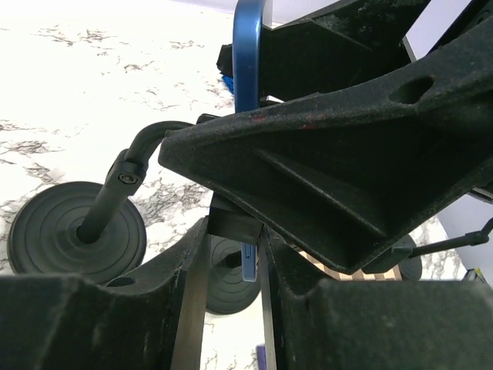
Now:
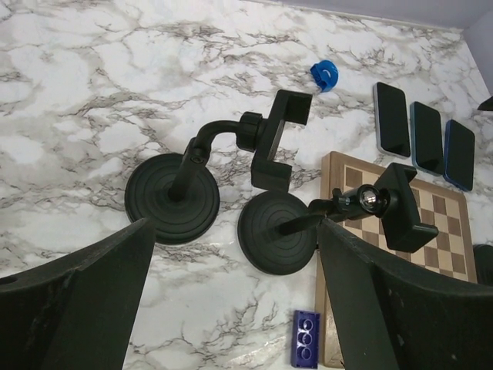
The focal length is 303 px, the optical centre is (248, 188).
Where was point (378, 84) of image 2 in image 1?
hidden
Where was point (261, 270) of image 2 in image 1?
[214, 314]
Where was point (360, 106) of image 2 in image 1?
hidden
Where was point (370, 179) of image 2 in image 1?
hidden
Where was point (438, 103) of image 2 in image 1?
hidden
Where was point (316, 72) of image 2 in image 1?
[228, 80]
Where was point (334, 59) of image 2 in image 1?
hidden
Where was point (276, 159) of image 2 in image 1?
hidden
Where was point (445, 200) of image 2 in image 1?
hidden
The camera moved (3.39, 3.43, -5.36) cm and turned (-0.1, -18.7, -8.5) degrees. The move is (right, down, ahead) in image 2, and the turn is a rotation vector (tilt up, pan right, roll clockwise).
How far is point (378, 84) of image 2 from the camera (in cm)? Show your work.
Match in image 1: hidden, so can't triangulate
Depth by eye ≈ 56.5 cm
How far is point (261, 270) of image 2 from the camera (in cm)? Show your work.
Match in image 1: (214, 314)
Lens distortion: small
With the camera's turn undone = (214, 314) rotated by (0.1, 18.7, 8.5) degrees = (295, 315)
Shift in y = 315 − 270 = 45 px
Pixels from centre = 315 − 188 = 127 px
Depth = (focal length × move down − pixels from centre × move ahead) / shift = (303 × 3.43 − 127 × (-5.36)) / 45 = (1039.29 − (-680.72)) / 45 = 1720.01 / 45 = 38.2 cm
